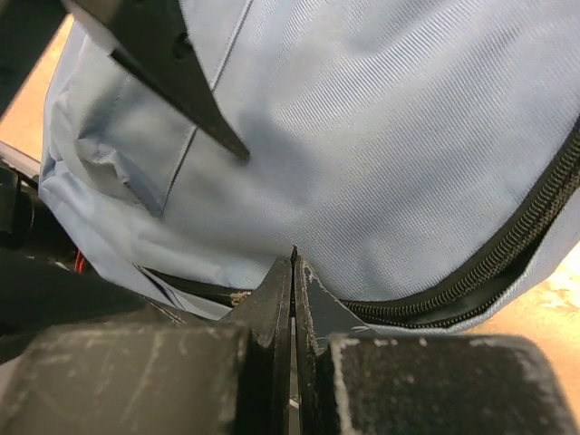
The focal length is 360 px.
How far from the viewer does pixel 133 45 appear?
90mm

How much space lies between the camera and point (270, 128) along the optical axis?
17.0cm

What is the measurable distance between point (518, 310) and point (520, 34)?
0.171m

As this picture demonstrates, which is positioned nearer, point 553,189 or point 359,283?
point 553,189

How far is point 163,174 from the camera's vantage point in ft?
0.636

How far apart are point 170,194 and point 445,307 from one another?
148 mm

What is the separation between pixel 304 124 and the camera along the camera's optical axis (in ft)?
0.533

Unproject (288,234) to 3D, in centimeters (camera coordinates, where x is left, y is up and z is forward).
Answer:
(0.4, -0.5, 17.0)

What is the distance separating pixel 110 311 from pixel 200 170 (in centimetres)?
7.9

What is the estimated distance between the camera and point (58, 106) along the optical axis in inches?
7.84

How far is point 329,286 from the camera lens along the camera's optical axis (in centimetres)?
16.7

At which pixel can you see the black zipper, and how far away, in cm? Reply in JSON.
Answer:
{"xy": [507, 254], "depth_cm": 13.9}

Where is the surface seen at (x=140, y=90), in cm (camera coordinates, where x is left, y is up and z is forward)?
(8.5, 7.2, 19.1)

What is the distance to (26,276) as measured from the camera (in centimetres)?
14.3

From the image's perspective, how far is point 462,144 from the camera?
0.142 m

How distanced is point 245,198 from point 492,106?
0.115 m

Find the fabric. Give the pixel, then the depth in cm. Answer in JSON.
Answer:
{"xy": [381, 118], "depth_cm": 15.0}

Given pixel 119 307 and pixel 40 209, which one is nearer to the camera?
pixel 119 307

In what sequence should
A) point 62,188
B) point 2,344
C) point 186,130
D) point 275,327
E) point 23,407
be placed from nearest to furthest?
point 23,407, point 275,327, point 2,344, point 186,130, point 62,188
